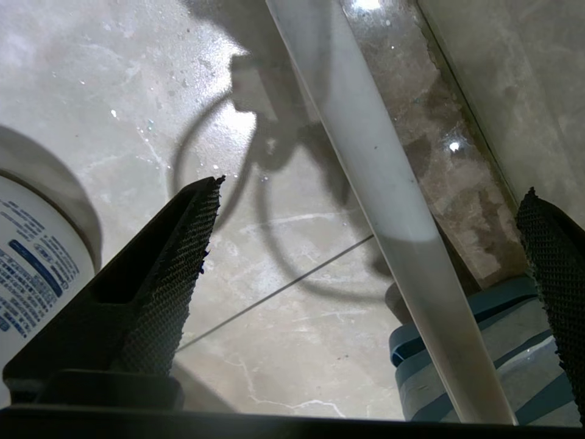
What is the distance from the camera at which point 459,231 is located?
0.666 feet

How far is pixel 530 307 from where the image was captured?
194 mm

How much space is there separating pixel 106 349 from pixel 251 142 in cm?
17.2

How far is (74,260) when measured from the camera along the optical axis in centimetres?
24.5

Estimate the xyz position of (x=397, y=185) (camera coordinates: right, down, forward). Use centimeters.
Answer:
(2.6, -0.9, 9.6)

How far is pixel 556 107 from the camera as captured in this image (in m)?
0.210

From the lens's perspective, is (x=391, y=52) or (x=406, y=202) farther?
(x=391, y=52)

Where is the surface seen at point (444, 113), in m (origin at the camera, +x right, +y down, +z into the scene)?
(0.072, -0.050, 0.181)

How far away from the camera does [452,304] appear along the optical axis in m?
0.097

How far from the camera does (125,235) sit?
26.4cm

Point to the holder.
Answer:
(488, 360)

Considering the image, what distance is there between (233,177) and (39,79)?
0.363ft

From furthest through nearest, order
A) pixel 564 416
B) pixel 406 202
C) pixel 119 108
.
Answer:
pixel 119 108, pixel 564 416, pixel 406 202

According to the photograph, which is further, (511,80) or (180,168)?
(180,168)

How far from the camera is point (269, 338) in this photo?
0.993 ft

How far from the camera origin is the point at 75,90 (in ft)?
0.730

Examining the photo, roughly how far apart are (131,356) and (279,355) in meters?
0.249

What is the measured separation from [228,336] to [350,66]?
25.0 cm
